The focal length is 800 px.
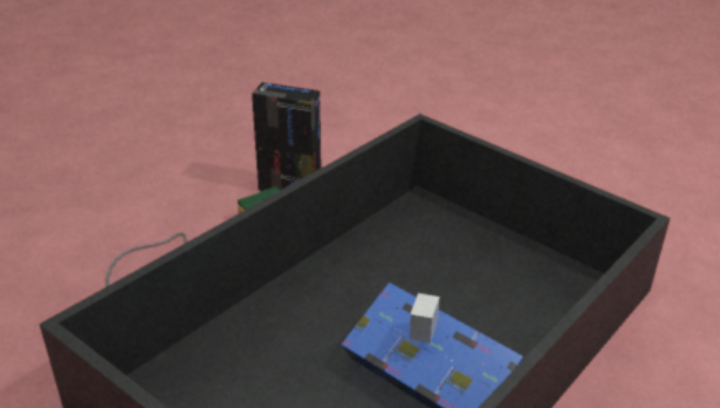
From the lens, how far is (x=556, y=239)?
3.595ft

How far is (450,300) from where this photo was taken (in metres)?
1.019

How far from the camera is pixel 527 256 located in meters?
1.095

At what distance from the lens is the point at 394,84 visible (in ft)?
5.046

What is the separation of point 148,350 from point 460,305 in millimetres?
372

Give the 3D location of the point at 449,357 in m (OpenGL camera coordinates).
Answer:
(0.096, -0.165, -0.858)

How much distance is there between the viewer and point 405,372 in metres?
0.863

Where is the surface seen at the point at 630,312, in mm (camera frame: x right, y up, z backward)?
(345, -139, -994)

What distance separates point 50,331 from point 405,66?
0.974m

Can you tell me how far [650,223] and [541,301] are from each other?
0.171 m

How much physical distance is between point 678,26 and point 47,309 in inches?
58.91

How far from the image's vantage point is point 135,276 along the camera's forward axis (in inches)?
34.39

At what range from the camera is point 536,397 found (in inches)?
32.00

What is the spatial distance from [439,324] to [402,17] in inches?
43.15

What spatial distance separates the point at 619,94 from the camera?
60.07 inches

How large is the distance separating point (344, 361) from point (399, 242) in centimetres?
23.9

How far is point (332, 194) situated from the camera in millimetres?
1078

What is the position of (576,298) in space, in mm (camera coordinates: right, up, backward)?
(282, -123, -1021)
